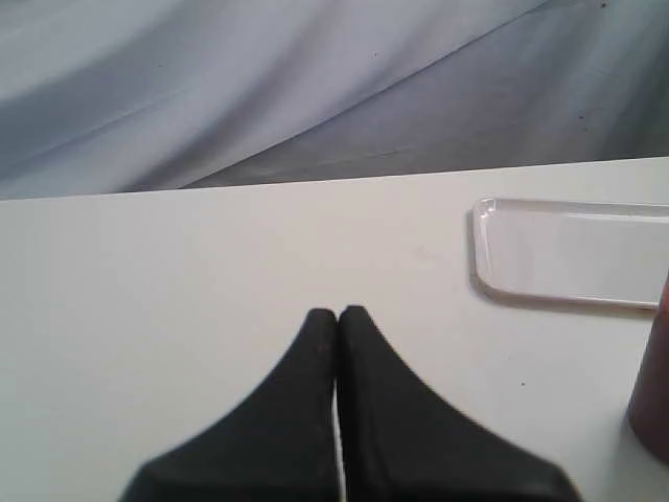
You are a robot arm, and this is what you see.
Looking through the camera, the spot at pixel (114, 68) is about 1030mm away.
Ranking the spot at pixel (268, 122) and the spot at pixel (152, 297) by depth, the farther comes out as the spot at pixel (268, 122).
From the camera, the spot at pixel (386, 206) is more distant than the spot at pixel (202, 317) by 167mm.
